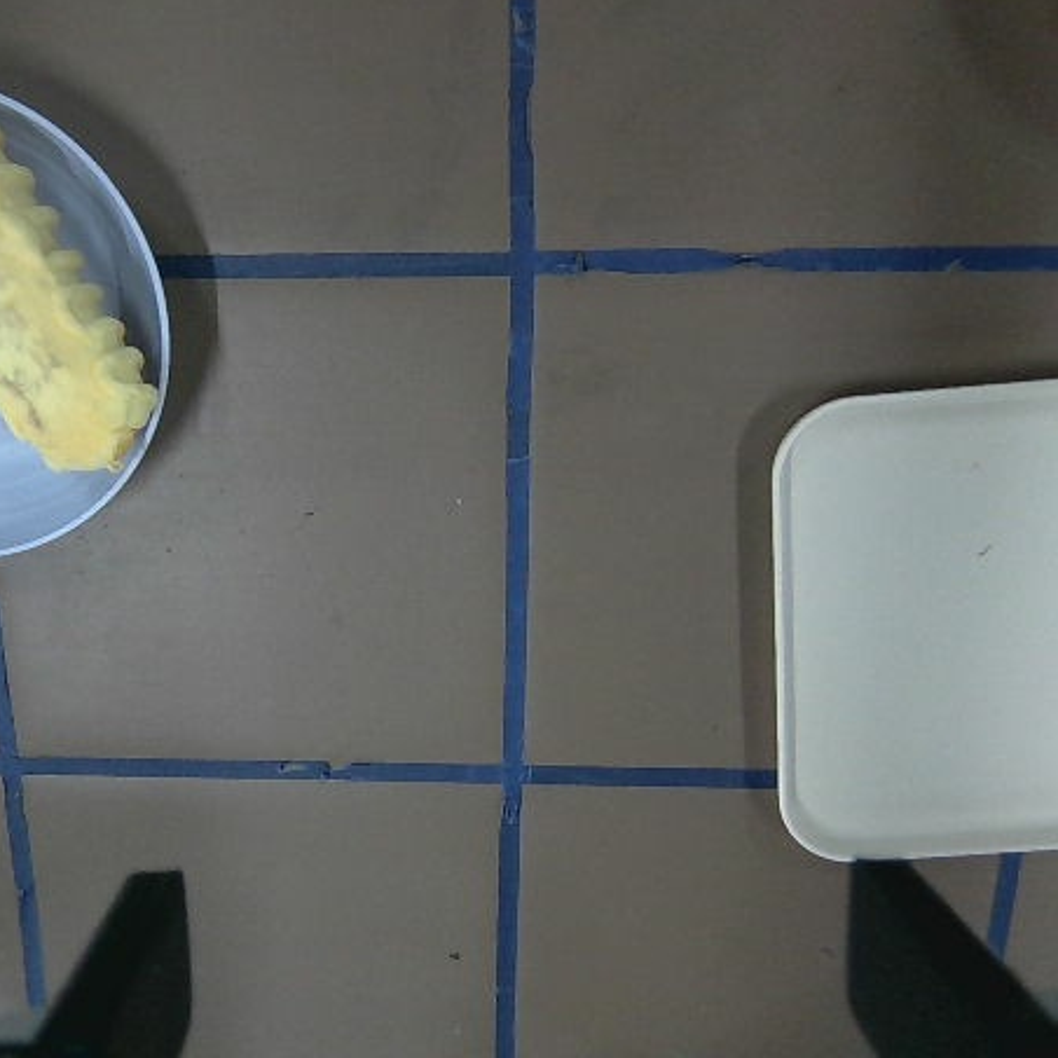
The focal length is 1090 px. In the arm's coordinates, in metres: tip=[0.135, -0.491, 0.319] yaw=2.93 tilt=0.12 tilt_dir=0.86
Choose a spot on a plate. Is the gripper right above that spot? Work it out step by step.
Plate: at (974, 537)
Where the gripper would land: (500, 468)
Error right in the image ≈ 0.204 m
Error up in the image ≈ -0.032 m
Image right, in the arm's axes = (cos(yaw), sin(yaw)) = (cos(2.93), sin(2.93)) = (-0.978, 0.210)
Image up, in the arm's axes = (-sin(yaw), cos(yaw)) = (-0.210, -0.978)
Move = error right × image right + error up × image up = 0.204 × (-0.978, 0.210) + (-0.032) × (-0.210, -0.978) = (-0.193, 0.074) m
New position = tip + move = (0.135, -0.491) + (-0.193, 0.074) = (-0.058, -0.417) m
Length of the move = √((-0.193)² + 0.074²) = 0.207 m
Lined up (within 0.02 m)? 0.207 ≥ 0.02, so no
